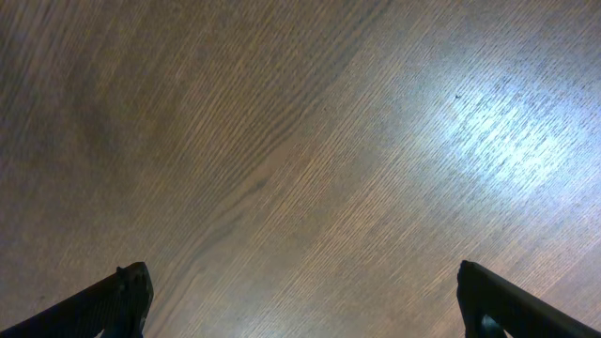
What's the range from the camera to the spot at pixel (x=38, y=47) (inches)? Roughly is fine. Around 8 inches.
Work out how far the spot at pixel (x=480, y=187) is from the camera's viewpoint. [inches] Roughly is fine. Depth: 10 inches.
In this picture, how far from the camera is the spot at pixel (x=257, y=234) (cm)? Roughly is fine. About 26 centimeters.
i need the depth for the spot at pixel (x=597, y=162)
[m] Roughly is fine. Close to 0.25 meters.
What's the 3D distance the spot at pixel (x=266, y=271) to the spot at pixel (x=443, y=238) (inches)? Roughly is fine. Close to 6 inches.
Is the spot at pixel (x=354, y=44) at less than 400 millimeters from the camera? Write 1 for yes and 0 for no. 1
